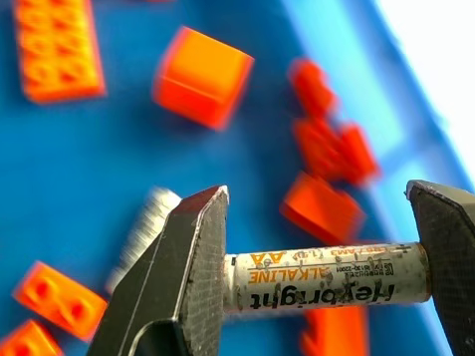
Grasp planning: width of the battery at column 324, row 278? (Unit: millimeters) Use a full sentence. The breadth of the battery at column 324, row 278 is about 14 millimeters.
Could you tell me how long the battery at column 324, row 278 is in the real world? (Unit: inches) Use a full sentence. Measured along its longest side, the battery at column 324, row 278 is about 1.9 inches.
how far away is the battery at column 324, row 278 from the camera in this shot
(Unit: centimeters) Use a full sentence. The estimated depth of the battery at column 324, row 278 from the camera is 9.1 centimeters.
